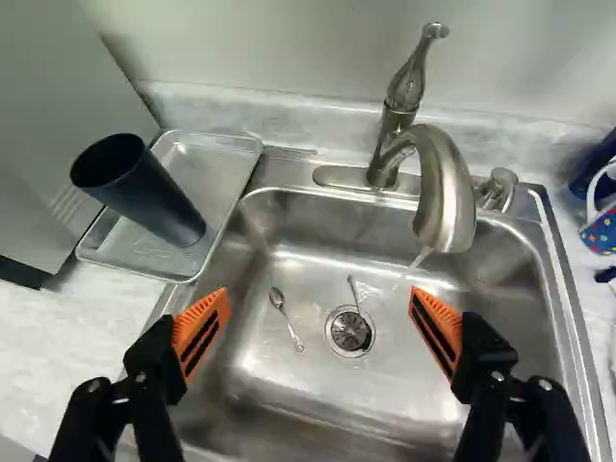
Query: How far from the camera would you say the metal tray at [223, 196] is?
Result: I'd say 44.7 cm.
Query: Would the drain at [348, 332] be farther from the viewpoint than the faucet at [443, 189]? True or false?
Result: True.
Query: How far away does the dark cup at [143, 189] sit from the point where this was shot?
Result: About 27.6 cm from the camera.
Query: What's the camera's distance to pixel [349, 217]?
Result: The camera is 48.0 cm from pixel [349, 217].
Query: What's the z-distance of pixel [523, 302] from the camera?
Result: The depth is 37.8 cm.
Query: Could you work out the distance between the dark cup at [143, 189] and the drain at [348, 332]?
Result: 46.4 cm
